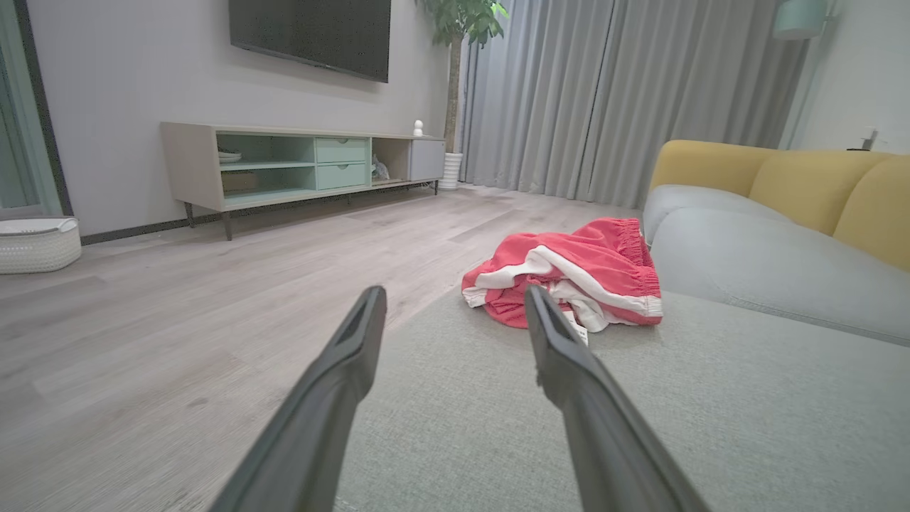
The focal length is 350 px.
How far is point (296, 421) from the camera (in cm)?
6.3
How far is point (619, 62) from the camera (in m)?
3.21
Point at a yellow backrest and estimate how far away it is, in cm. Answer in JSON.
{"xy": [807, 180], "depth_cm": 157.2}
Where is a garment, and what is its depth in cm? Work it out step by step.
Position in the image: (592, 265)
Edge pixels: (462, 293), (653, 268)
Size in pixels = √((653 − 462)² + (293 − 268)²) = 193 px
Actual size ≈ 21.4 cm
Depth = focal length × actual size ÷ size in pixels = 350 × 21.4 ÷ 193 = 38.8 cm
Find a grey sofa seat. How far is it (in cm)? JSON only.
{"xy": [750, 262], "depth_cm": 73.5}
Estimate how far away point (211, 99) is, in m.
1.68
